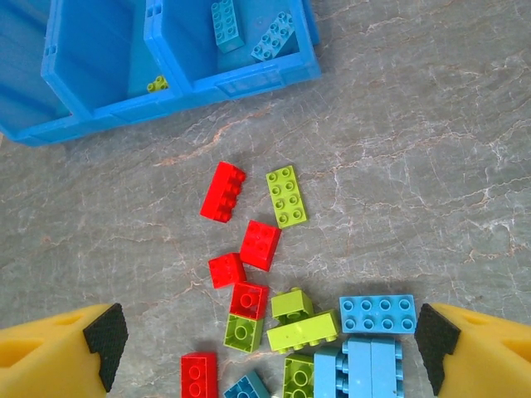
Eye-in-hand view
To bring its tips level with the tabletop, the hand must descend 24.3 cm.
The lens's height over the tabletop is 33.5 cm.
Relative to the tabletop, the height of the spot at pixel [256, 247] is 1.8 cm.
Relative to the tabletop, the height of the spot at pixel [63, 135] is 3.6 cm.
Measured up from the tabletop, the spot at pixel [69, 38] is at 9.9 cm.
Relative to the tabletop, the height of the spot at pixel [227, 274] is 1.9 cm.
